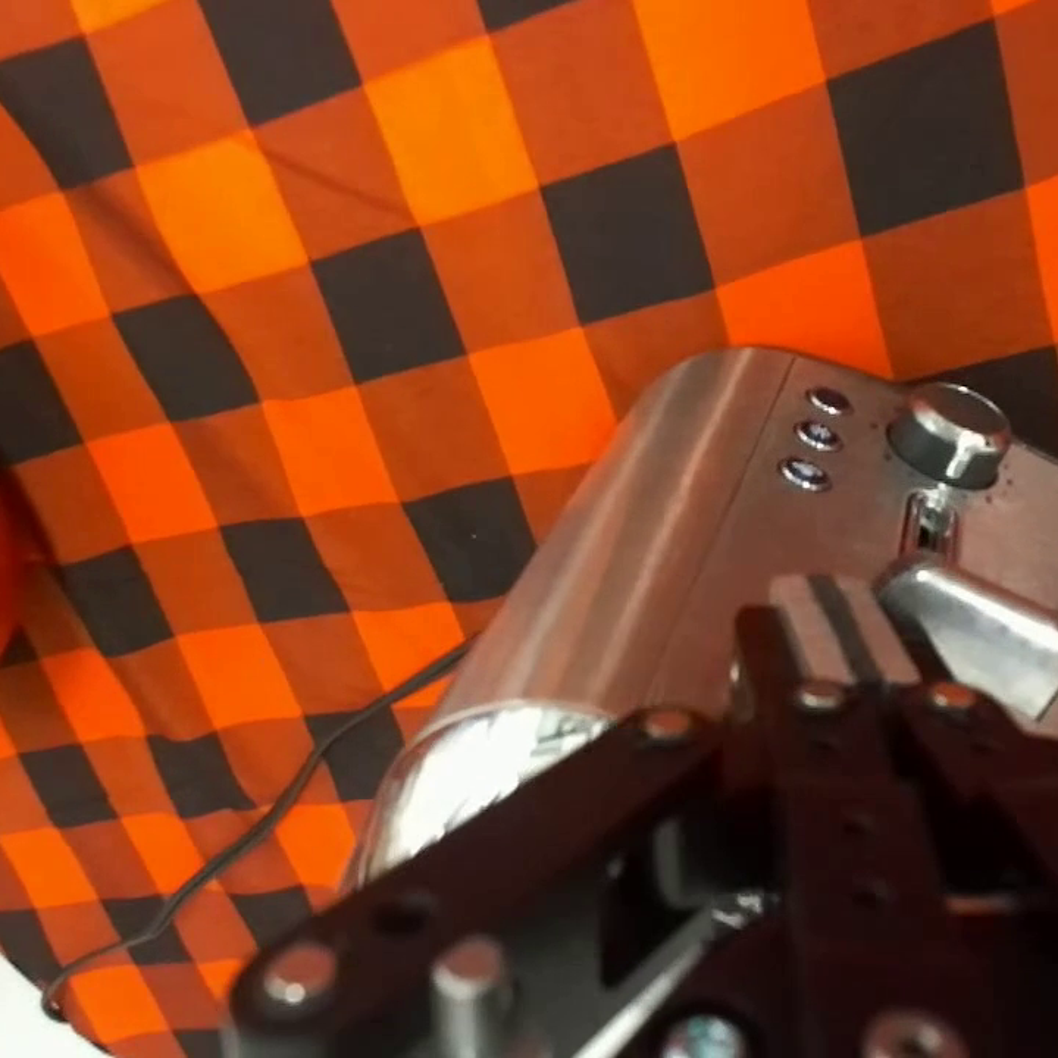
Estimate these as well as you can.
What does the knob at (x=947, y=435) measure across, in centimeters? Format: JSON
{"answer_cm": 2.5}
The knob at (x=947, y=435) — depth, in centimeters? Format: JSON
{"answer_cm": 24.4}
